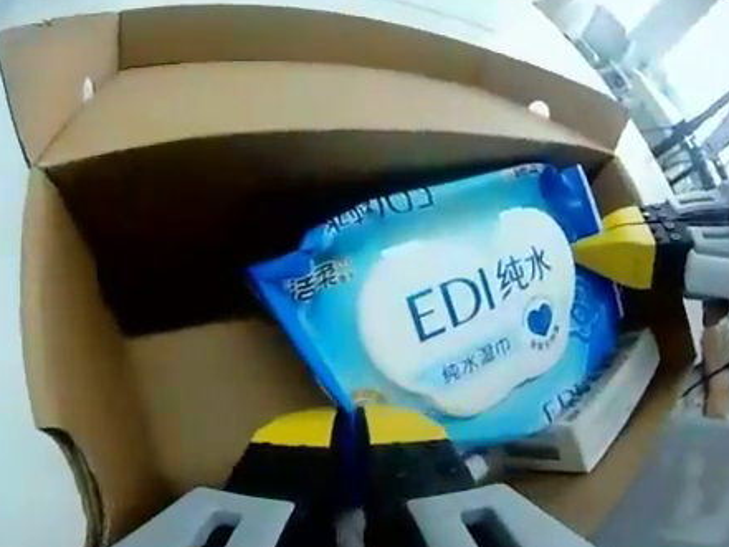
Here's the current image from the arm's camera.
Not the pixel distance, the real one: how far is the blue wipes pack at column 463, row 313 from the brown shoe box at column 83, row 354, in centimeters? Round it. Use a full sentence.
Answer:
The Euclidean distance from the blue wipes pack at column 463, row 313 to the brown shoe box at column 83, row 354 measures 13 centimeters.
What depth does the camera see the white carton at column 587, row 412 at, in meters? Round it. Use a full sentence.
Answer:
The distance between the lens and the white carton at column 587, row 412 is 0.12 meters.
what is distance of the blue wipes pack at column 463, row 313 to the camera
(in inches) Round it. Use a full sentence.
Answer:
The z-distance from the camera to the blue wipes pack at column 463, row 313 is 5 inches.
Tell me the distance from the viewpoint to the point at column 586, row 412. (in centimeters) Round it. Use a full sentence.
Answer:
From where the picture was taken, the point at column 586, row 412 is about 12 centimeters away.
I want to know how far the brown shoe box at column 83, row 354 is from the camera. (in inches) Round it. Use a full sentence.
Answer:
Looking through the camera, the brown shoe box at column 83, row 354 is about 3 inches away.
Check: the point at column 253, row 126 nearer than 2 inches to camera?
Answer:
no
